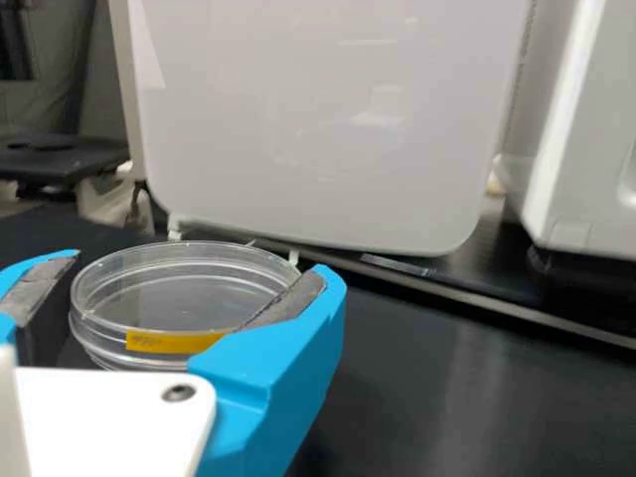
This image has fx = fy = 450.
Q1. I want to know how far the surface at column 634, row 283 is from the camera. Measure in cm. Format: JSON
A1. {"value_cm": 24.6}

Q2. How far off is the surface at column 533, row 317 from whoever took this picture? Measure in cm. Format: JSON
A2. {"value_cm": 24.8}

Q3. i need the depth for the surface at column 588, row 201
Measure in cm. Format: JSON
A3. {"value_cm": 23.8}

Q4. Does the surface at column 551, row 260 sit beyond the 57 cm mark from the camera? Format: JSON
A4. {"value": false}

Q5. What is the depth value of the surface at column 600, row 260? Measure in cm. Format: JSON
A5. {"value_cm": 25.5}

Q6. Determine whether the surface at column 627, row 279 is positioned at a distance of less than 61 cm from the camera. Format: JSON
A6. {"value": true}

